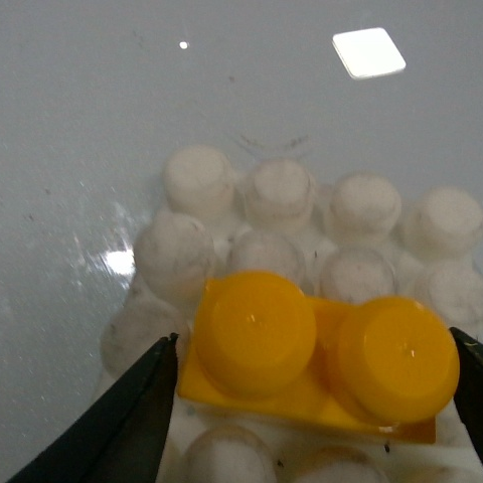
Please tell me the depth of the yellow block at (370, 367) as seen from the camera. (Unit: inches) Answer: The camera is 3.1 inches from the yellow block at (370, 367).
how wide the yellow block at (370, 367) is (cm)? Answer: Around 2.8 centimetres across.
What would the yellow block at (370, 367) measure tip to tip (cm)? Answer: I'd guess 5.4 centimetres.
